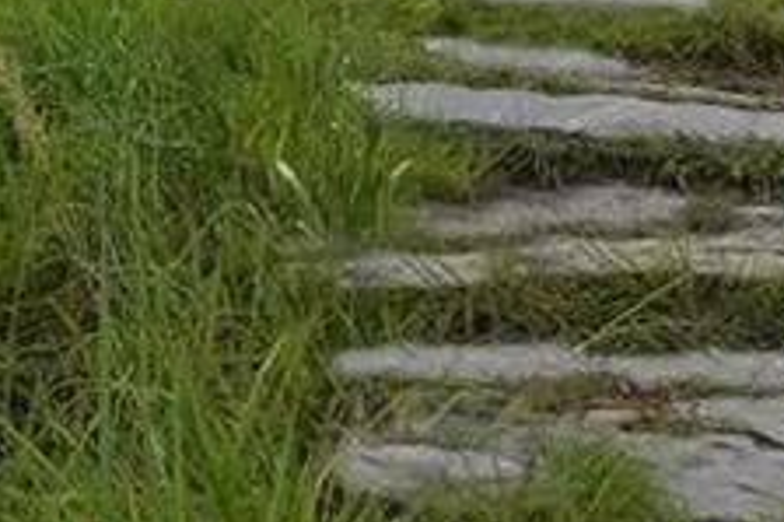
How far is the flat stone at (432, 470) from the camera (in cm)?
266.6
